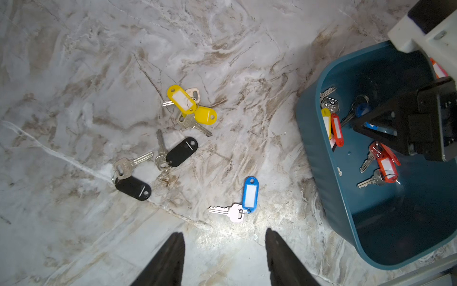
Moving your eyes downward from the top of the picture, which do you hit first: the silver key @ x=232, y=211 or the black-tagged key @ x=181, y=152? the black-tagged key
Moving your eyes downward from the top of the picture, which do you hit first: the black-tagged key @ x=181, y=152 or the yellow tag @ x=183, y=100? the yellow tag
